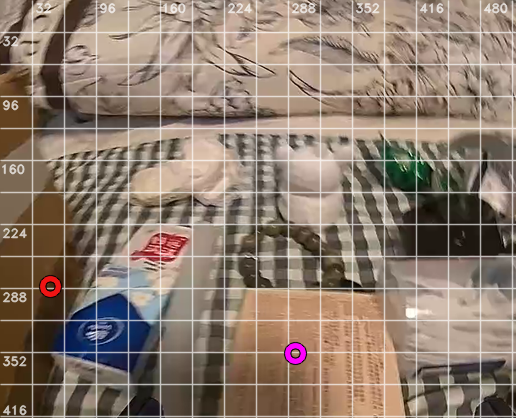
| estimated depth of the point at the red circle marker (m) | 0.19 |
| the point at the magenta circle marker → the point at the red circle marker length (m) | 0.14 |
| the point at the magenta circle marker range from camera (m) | 0.15 |
